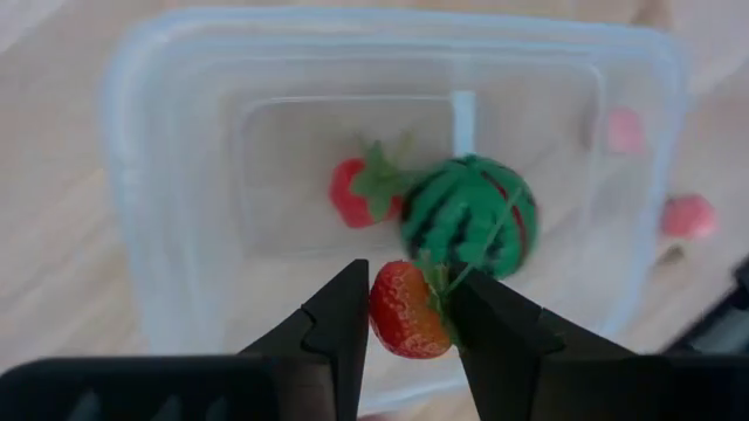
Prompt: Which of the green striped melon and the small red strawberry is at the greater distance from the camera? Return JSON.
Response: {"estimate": "green striped melon"}

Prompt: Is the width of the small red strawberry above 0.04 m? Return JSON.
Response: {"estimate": false}

